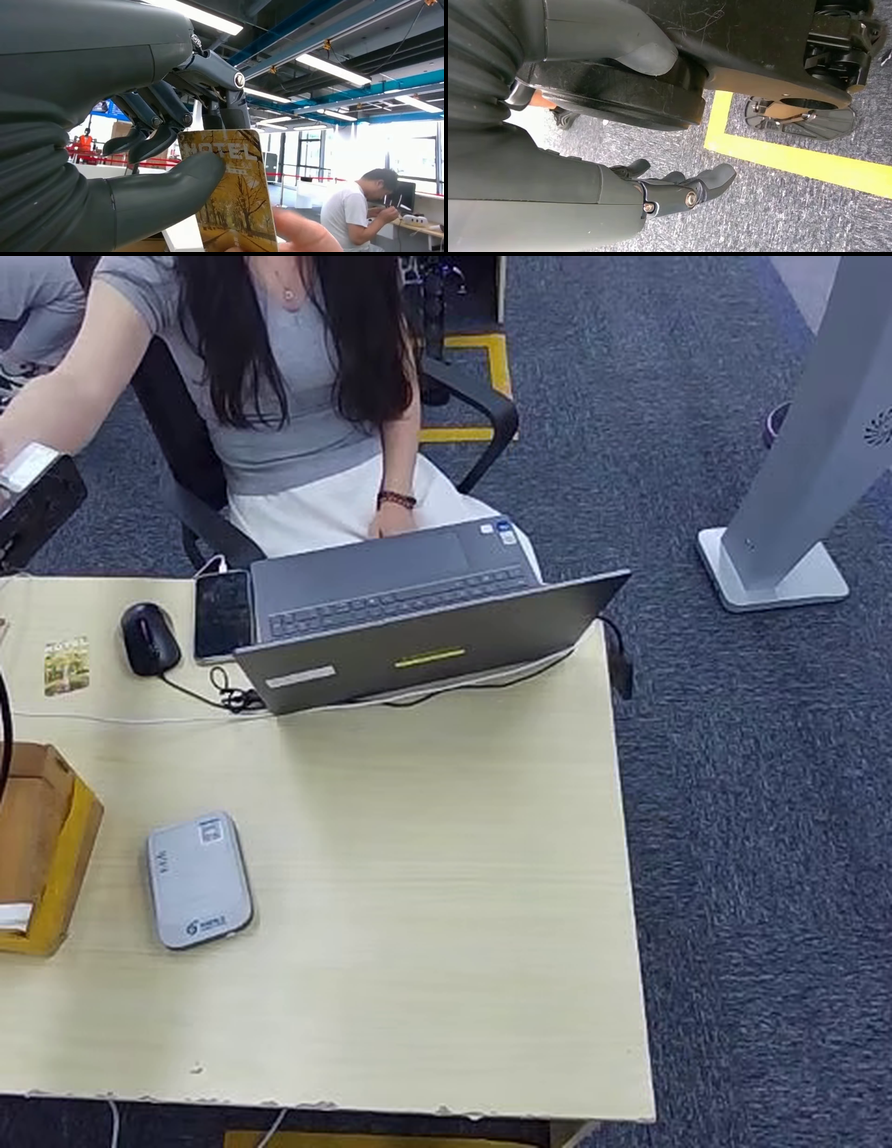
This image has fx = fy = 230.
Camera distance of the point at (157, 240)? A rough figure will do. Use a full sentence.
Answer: The distance between the lens and the point at (157, 240) is 65 cm.
